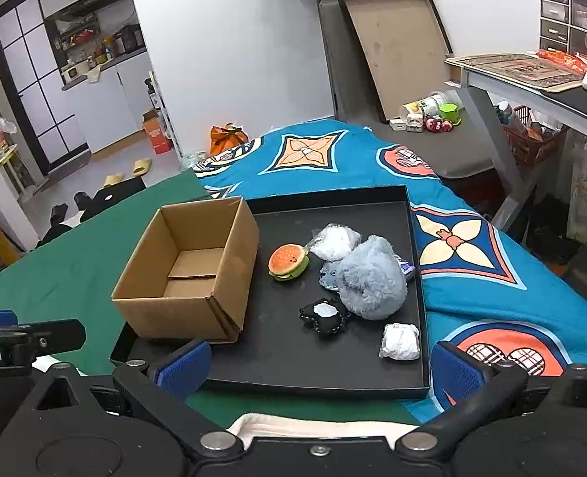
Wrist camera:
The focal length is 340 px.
### How far is pixel [551, 13] from me, looking through this camera (mm)? Digits only.
439

### From the camera, how far is pixel [93, 115] (mm)? Digits only.
2426

### If you stretched a string from pixel [387, 337] straight to pixel [211, 387], how long would it be (mm)? Digits only.
220

### Straight-line distance, pixel [93, 115] to pixel [231, 24] (mm)? Digits only.
1680

